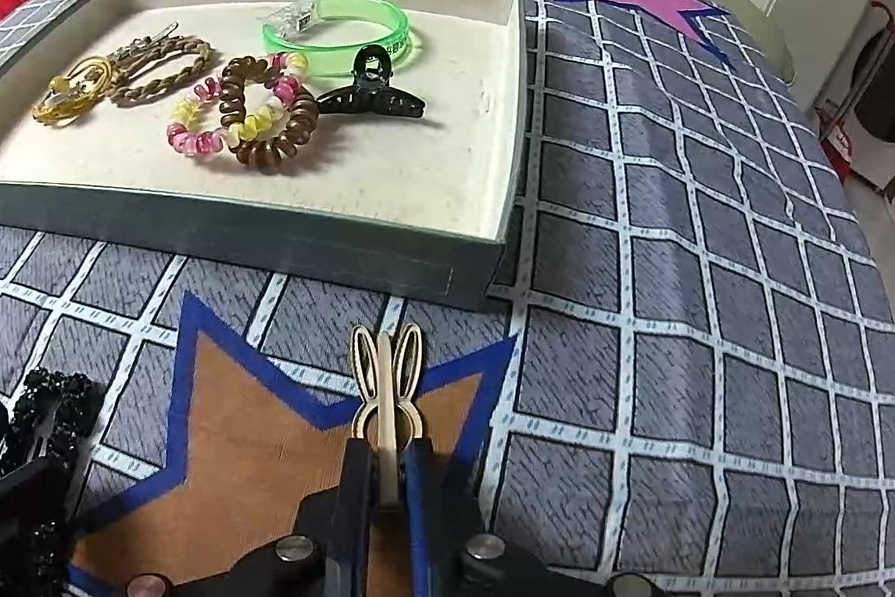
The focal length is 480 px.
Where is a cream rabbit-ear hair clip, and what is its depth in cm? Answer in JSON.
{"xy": [386, 374], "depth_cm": 13.9}
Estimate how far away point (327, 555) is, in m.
0.080
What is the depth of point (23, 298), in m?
0.150
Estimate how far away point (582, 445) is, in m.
0.131
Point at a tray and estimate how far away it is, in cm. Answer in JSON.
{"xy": [395, 204], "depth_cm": 16.8}
